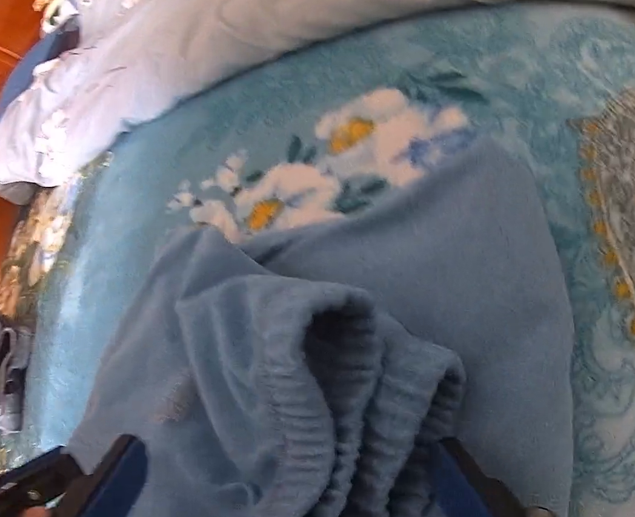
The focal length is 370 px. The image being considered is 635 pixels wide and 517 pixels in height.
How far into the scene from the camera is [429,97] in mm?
199

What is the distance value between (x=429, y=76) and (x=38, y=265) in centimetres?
58.9

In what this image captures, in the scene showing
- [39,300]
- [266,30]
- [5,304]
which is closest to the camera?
[266,30]

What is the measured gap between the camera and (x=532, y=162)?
0.15 m

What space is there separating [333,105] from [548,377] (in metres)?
0.20

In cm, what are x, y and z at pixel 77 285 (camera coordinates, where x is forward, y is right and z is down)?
(35.7, -26.9, 2.0)

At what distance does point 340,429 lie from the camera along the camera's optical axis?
97 millimetres

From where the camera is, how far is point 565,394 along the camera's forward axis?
95mm

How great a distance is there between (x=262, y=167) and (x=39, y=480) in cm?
23.3

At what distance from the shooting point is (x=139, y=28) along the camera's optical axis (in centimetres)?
41.8

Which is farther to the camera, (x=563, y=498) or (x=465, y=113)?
(x=465, y=113)

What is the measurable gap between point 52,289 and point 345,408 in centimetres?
47.0

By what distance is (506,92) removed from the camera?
0.17 metres

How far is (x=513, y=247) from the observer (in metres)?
0.12

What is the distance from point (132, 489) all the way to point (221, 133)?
0.916ft

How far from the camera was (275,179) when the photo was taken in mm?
240

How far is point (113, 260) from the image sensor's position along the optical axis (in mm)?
325

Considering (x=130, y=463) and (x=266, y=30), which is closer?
(x=130, y=463)

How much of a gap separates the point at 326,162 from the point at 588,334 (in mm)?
168

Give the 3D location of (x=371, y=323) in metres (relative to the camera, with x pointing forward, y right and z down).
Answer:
(0.106, 0.016, 0.019)

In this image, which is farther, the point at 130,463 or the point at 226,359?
the point at 226,359

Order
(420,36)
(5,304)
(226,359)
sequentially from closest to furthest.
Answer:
(226,359) → (420,36) → (5,304)

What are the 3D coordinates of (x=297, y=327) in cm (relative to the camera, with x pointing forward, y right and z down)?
(9.5, -0.5, 1.8)
